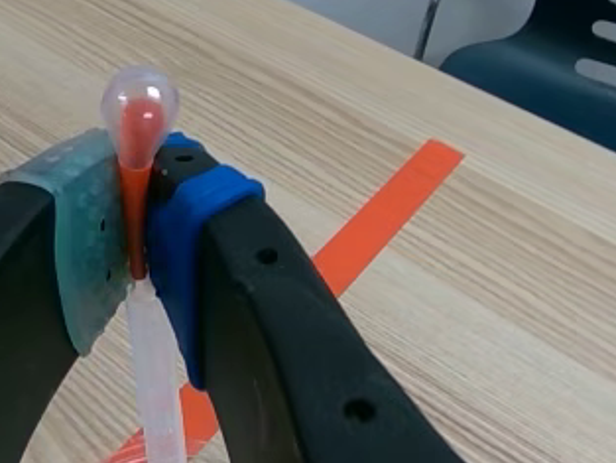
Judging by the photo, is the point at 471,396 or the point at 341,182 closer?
the point at 471,396

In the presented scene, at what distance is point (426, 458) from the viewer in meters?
0.065

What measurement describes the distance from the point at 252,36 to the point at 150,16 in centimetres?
6.5

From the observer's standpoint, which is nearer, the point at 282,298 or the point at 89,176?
the point at 282,298

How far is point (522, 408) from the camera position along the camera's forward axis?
0.308 m

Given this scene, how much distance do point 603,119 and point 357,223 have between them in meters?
0.650

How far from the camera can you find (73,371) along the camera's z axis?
277mm

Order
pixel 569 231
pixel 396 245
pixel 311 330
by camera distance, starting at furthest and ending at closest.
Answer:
pixel 569 231 → pixel 396 245 → pixel 311 330

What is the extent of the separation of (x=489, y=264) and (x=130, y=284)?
26.0 centimetres

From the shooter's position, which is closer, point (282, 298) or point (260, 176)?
point (282, 298)

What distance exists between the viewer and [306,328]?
0.257ft

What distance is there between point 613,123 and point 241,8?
0.580 meters

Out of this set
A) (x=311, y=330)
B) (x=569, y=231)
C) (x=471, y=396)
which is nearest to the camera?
(x=311, y=330)

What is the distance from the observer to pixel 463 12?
1022 mm

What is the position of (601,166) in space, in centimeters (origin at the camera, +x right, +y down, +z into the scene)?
(15.6, -3.6, 43.1)

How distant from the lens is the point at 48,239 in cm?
9.5

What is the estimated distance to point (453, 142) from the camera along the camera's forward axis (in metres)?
0.423

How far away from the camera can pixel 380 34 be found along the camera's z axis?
1.061 meters

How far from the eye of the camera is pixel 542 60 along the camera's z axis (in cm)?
98.1

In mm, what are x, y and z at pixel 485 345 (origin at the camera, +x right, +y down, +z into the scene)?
(70, 45, 327)

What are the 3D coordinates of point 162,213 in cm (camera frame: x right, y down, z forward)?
(-2.1, -0.3, 10.8)

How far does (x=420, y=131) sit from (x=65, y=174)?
13.41 inches
